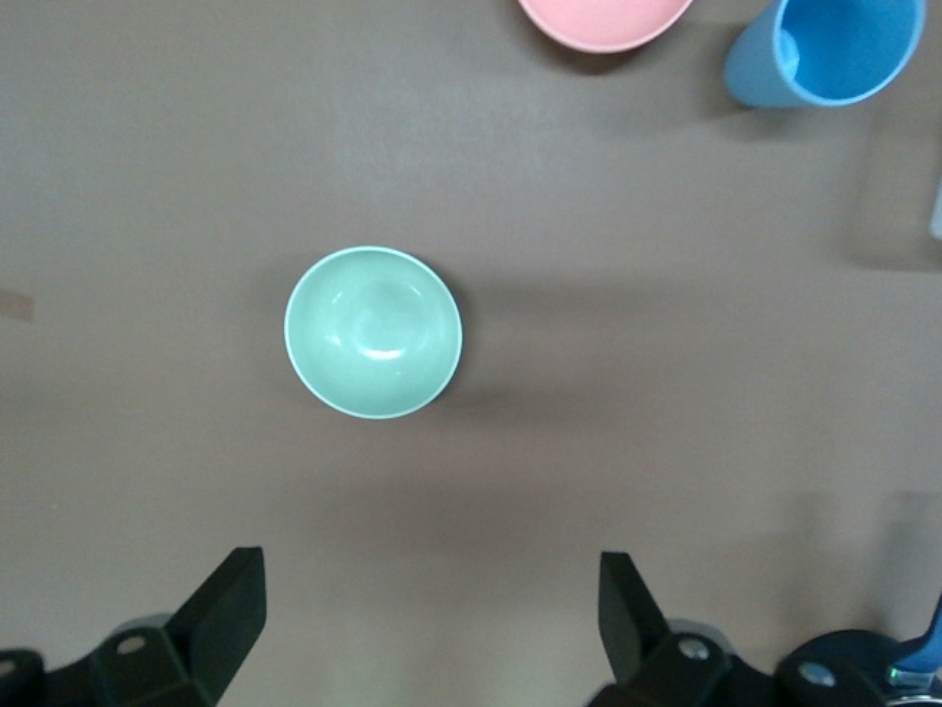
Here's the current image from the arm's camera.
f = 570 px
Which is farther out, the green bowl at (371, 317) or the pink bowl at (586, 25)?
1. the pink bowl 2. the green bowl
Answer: 2.
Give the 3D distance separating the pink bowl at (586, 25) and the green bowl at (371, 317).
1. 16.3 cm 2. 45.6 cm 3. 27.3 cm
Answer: 3.
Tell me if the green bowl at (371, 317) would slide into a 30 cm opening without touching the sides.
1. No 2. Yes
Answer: 2.
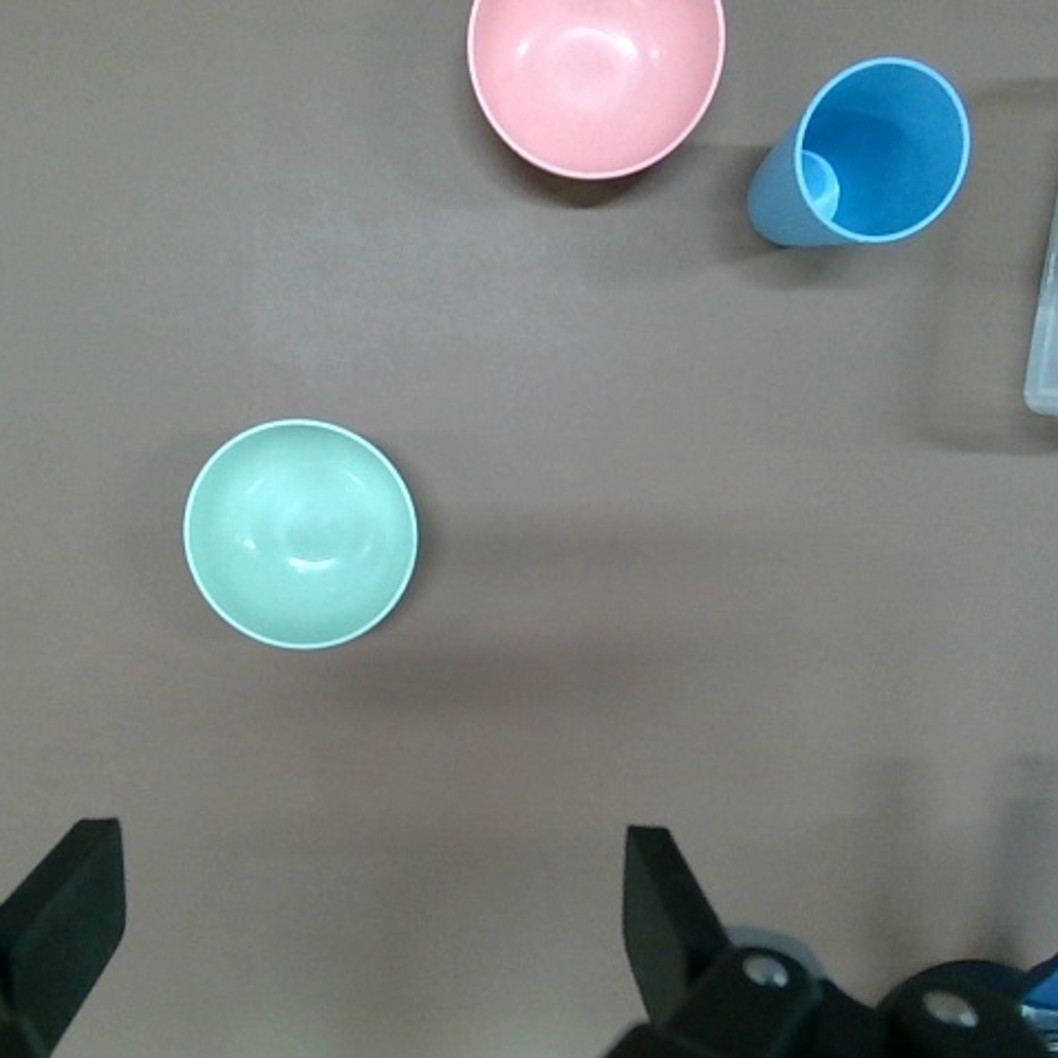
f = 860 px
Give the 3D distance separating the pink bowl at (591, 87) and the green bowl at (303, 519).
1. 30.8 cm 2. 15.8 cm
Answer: 1.
